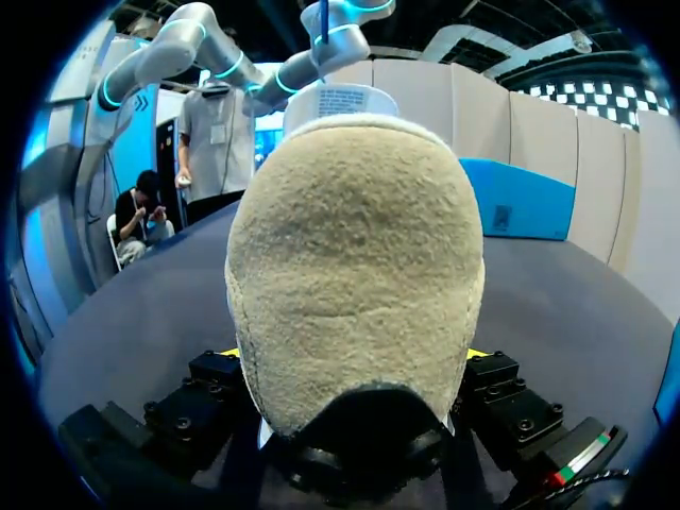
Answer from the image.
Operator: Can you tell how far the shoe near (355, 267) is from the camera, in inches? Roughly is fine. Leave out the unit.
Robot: 2
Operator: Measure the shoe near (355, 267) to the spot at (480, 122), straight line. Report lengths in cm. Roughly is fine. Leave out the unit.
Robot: 218
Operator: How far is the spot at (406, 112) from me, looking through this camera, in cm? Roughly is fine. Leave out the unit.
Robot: 152
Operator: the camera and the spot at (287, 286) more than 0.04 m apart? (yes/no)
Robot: Yes.
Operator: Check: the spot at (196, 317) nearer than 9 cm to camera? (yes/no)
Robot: No.
